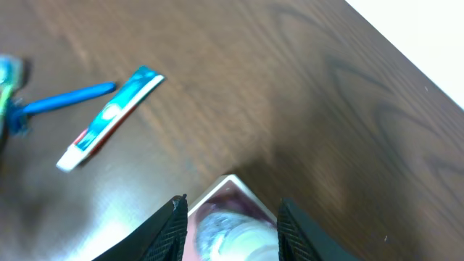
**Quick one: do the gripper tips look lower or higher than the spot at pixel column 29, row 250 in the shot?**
higher

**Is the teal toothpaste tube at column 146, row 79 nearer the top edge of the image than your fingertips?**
yes

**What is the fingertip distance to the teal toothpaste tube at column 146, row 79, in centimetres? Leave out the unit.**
23.5

